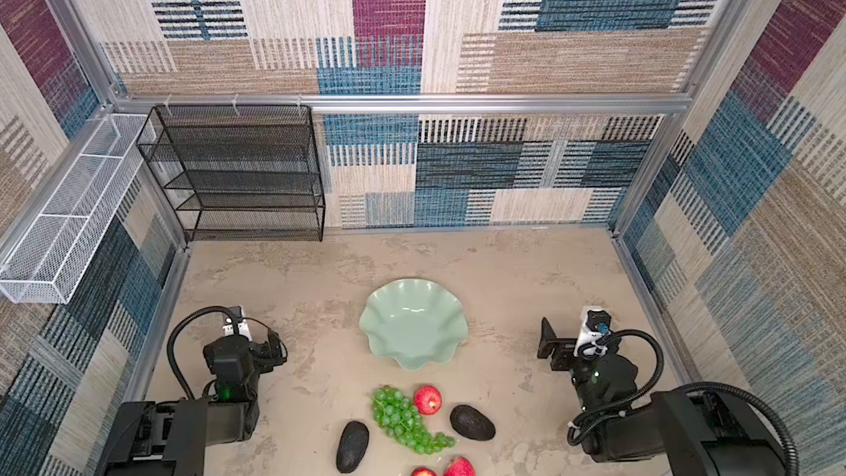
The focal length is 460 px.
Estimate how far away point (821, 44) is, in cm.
68.0
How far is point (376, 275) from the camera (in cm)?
114.3
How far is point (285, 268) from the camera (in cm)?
116.3
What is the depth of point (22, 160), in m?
0.732
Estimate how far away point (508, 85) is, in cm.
96.5
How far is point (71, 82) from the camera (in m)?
0.853
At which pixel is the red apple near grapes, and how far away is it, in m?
(428, 399), 0.878 m
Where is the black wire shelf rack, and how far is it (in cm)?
(228, 173), 112.2 cm
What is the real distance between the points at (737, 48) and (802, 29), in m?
0.140
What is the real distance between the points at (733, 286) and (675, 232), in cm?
20.8
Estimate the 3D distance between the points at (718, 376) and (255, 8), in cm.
113.6
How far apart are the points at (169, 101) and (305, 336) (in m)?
0.566
